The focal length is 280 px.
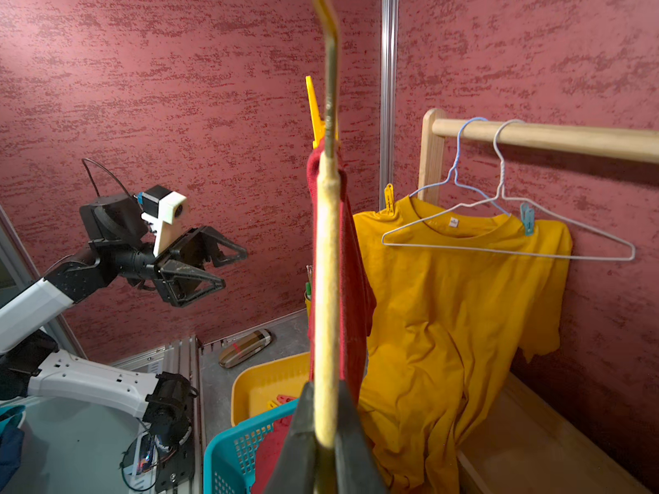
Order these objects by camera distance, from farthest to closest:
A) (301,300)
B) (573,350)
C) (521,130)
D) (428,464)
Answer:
(301,300) > (573,350) > (428,464) > (521,130)

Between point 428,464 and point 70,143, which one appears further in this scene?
point 70,143

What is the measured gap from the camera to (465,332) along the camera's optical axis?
2.001 feet

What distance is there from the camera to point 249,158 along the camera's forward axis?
767mm

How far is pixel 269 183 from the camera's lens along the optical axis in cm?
81.7

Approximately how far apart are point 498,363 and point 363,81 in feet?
2.50

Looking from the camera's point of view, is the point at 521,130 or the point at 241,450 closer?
the point at 521,130

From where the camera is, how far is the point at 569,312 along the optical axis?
0.56m

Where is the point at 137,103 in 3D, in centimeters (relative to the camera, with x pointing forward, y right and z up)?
(61.7, -44.1, 30.7)

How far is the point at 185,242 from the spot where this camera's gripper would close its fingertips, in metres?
0.37

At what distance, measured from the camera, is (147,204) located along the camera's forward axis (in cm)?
34.3

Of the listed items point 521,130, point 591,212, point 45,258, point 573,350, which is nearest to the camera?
point 521,130

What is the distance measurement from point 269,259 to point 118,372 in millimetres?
474

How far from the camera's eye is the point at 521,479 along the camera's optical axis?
20.65 inches

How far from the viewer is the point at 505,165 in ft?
1.95

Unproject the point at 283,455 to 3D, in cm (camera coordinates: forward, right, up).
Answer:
(6.6, -1.1, -4.6)

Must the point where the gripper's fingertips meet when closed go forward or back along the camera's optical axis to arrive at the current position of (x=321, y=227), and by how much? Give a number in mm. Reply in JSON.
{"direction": "back", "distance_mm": 21}

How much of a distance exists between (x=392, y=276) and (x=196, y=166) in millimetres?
562

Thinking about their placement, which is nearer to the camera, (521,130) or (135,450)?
(521,130)

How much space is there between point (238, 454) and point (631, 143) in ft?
2.36

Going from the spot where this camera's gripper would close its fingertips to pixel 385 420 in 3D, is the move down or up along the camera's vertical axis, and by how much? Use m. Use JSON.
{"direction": "down", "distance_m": 0.302}

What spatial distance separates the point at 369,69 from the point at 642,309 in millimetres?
790

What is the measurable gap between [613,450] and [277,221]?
889 mm

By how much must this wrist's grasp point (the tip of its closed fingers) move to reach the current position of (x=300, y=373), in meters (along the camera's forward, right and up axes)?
(0.639, -0.075, -0.261)

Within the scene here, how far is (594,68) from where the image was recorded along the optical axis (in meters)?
0.43

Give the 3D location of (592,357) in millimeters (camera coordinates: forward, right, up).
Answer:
(540, 493, -193)

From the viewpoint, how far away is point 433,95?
72.1cm
